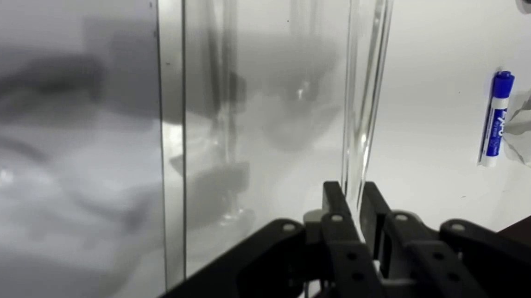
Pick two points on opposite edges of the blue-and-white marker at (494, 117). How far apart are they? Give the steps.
Physical span ≈ 11.8 cm
Edge pixels: (485, 165), (505, 70)
Span in the image = √((505 - 485)² + (165 - 70)²) = 97 px
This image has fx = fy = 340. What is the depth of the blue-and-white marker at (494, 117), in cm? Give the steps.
Depth = focal length · physical span / span in the image = 340 · 11.8 / 97 = 41.4 cm
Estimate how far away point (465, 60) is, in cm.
34.0
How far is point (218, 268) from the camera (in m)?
0.099
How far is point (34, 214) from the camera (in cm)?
17.1
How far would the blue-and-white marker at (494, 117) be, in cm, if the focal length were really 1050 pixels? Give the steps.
Depth = focal length · physical span / span in the image = 1050 · 11.8 / 97 = 127.7 cm
